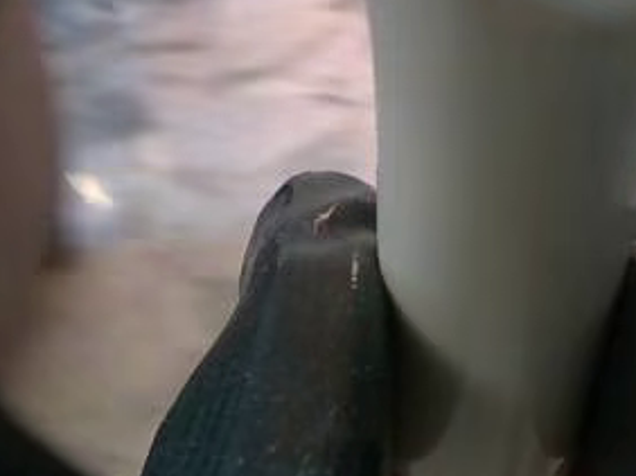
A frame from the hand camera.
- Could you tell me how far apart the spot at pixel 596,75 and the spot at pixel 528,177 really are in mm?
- 8 mm
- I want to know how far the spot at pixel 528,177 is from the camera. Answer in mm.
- 61 mm
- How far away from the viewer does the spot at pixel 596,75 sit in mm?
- 58 mm
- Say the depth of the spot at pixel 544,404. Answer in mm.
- 79 mm
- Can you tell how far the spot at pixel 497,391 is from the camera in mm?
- 78 mm
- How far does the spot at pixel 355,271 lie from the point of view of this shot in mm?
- 76 mm
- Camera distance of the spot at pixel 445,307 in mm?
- 72 mm
